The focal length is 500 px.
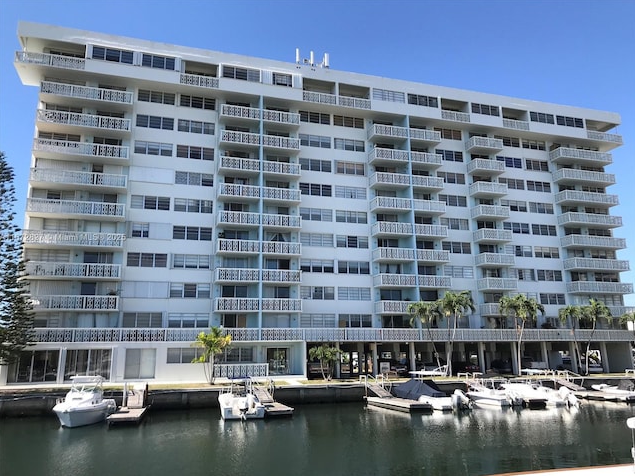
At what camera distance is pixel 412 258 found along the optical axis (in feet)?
161

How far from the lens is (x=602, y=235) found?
59496 mm

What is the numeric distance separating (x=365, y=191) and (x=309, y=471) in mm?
34635

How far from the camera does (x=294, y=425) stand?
1192 inches

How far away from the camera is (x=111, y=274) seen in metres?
41.0

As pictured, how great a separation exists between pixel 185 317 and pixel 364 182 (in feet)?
73.8

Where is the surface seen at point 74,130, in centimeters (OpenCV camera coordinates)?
(-2134, -944, 4365)

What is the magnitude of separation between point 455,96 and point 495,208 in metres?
13.4

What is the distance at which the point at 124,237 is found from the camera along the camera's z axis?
42298 mm

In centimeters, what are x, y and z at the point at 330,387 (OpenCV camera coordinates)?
(102, 1173, 3897)

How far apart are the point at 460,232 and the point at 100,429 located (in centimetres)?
3937

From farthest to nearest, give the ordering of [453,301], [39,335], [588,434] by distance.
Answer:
[453,301] > [39,335] > [588,434]

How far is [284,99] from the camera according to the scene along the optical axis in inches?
1937

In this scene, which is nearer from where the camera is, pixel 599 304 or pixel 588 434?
pixel 588 434

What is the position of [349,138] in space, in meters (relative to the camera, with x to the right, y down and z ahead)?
(3.39, -10.54, 52.62)

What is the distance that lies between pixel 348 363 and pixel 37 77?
38.7 metres

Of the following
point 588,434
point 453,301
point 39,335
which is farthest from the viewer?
point 453,301

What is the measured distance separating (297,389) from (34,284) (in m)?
23.0

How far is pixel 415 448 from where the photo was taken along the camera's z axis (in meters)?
24.9

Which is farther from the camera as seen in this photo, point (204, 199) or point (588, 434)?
point (204, 199)

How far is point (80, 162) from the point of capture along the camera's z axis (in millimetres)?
43803

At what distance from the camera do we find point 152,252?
4361cm

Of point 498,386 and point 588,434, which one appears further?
point 498,386
